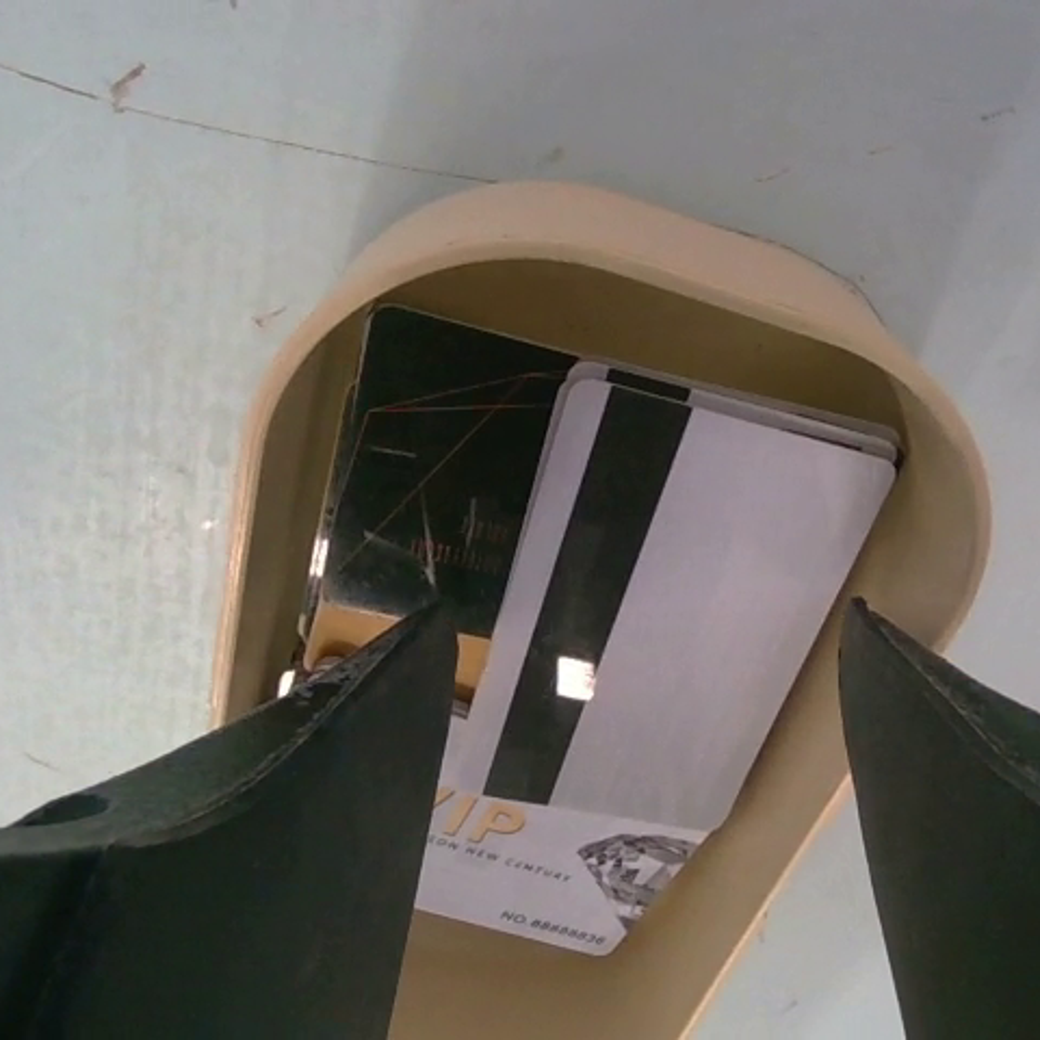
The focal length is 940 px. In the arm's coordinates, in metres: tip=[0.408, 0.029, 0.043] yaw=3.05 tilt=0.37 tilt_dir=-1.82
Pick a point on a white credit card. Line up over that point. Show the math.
White credit card: at (705, 510)
Where the gripper would land: (641, 601)
Gap right in the picture ≈ 0.010 m
Gap up in the picture ≈ 0.017 m
Picture right, in the arm's axes = (cos(yaw), sin(yaw)) = (cos(3.05), sin(3.05)) = (-0.996, 0.091)
Picture up, in the arm's axes = (-sin(yaw), cos(yaw)) = (-0.091, -0.996)
Move = gap right × picture right + gap up × picture up = 0.010 × (-0.996, 0.091) + 0.017 × (-0.091, -0.996) = (-0.012, -0.016) m
Target = tip + move = (0.408, 0.029) + (-0.012, -0.016) = (0.396, 0.013) m
Distance to move = √((-0.012)² + (-0.016)²) = 0.02000 m
Lined up before moving (within 0.02 m)? 0.02000 ≥ 0.02, so no
